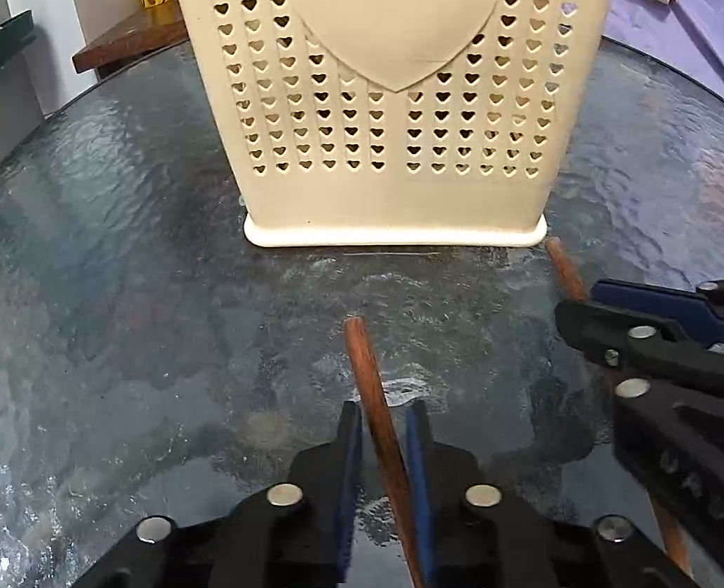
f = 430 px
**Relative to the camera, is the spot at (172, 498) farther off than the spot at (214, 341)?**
no

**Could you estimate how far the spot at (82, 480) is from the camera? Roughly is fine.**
It's roughly 121 mm from the lens.

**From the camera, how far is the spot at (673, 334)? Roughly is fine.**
About 92 mm from the camera.

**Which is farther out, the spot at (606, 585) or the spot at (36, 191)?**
The spot at (36, 191) is further.

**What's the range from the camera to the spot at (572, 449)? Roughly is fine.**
Roughly 120 mm from the viewpoint.

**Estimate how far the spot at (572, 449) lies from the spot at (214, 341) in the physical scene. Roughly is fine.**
Roughly 132 mm in a straight line.

